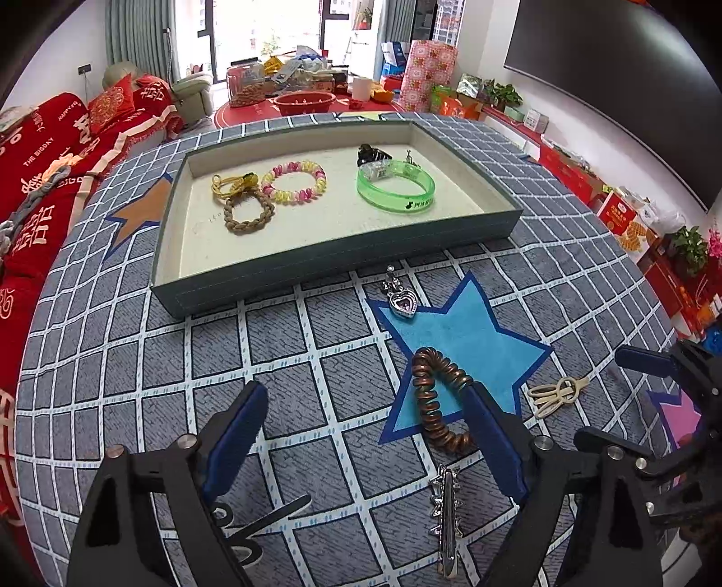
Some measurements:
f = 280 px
What's the distance to the spot at pixel (313,154) from the camera position? A rough figure will do.
Answer: about 288 mm
How far apart, point to point, are the spot at pixel (585,199) and the spot at pixel (424,236)? A rough figure will do.
Answer: about 1537 mm
what is distance of the spot at pixel (170,247) to the camera
A rough figure will do.
Answer: about 170 mm
